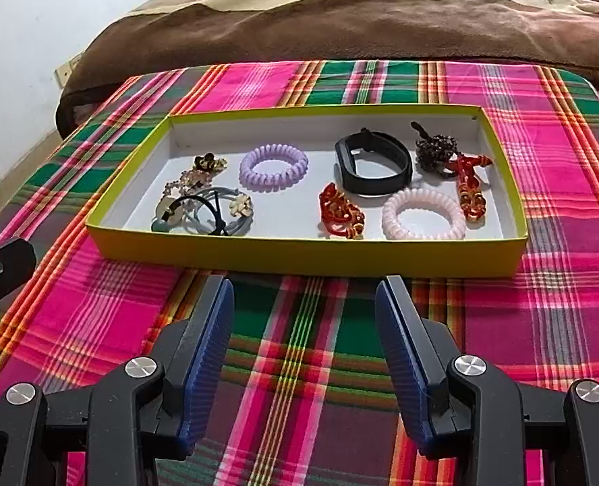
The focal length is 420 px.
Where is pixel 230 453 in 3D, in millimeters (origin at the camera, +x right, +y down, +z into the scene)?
(-32, 101, 178)

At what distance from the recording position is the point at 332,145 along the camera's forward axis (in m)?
0.336

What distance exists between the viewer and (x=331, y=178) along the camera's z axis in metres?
0.306

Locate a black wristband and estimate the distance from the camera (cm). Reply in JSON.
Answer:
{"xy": [374, 160], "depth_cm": 31.6}

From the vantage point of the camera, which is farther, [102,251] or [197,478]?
[102,251]

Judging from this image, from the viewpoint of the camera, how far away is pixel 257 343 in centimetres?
22.0

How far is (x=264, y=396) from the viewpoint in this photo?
198 millimetres

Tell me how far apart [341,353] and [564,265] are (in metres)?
0.147

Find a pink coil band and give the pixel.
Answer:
(424, 214)

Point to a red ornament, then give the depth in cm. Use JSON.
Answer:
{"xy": [340, 210], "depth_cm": 26.9}

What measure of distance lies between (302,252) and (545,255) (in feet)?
0.498

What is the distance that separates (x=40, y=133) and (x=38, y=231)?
1438 millimetres

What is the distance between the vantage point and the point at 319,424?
7.26 inches

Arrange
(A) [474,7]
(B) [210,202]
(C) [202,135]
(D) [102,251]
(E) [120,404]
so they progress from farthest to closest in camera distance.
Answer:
(A) [474,7] → (C) [202,135] → (B) [210,202] → (D) [102,251] → (E) [120,404]

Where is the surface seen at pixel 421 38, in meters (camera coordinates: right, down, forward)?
(0.232, -0.380, 0.689)

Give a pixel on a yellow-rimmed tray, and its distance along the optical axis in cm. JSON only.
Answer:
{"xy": [305, 255], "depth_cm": 23.2}

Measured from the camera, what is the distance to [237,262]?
0.815 ft

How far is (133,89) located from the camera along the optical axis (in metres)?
0.498

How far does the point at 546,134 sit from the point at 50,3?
182.4 cm

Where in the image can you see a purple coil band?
(274,166)

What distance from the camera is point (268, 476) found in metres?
0.168

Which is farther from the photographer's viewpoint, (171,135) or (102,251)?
(171,135)
